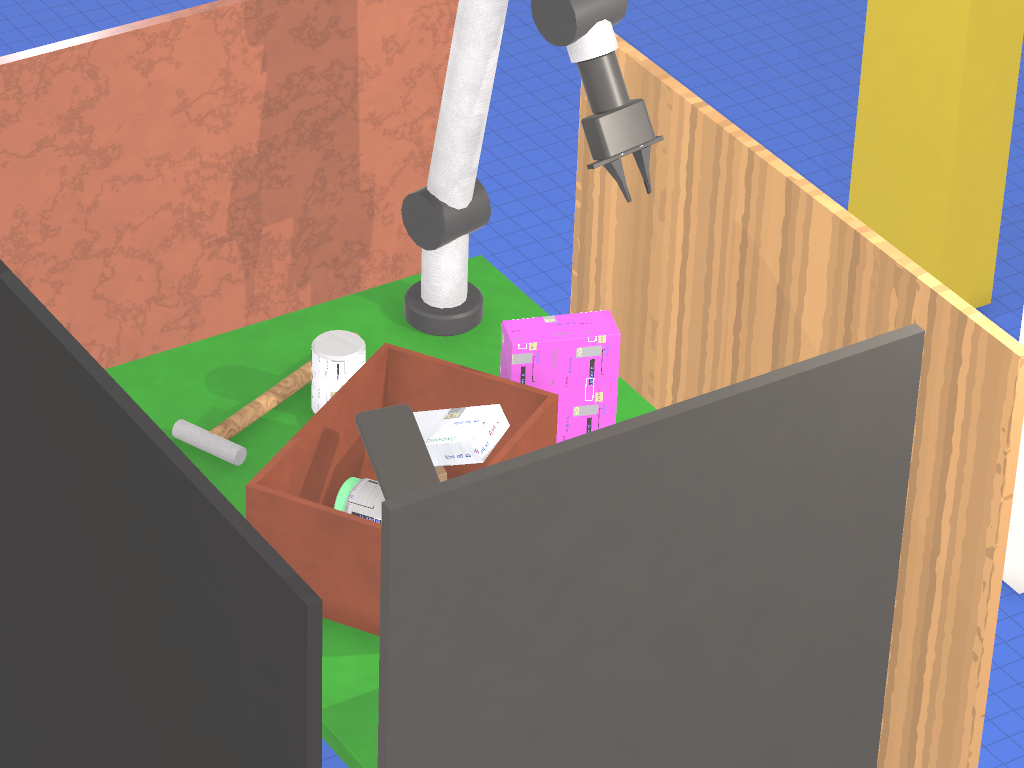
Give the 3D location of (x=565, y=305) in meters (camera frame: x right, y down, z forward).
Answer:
(0.100, -0.147, 7.024)

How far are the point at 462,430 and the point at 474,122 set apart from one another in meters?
0.510

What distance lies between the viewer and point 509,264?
713.7 centimetres

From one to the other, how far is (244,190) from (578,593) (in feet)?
3.563

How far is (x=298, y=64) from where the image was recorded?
5316 millimetres

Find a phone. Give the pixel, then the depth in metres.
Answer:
[396, 450], 4.897 metres

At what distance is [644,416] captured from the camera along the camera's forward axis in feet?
14.702

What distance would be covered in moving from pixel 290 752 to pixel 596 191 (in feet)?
4.561

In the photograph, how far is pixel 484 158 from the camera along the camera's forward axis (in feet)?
24.486

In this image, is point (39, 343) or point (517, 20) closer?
point (39, 343)

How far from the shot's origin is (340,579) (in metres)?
4.796

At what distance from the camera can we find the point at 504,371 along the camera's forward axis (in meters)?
5.048

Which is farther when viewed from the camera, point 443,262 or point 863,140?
point 863,140

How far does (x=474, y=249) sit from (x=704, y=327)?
178.8 centimetres

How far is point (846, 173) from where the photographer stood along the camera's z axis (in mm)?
7460

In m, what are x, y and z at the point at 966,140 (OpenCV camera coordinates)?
(0.823, -0.441, 6.809)

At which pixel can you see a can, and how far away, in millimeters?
(334, 363), 5154 millimeters

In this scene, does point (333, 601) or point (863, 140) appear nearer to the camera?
point (333, 601)

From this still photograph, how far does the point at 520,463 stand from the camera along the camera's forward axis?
14.410 ft
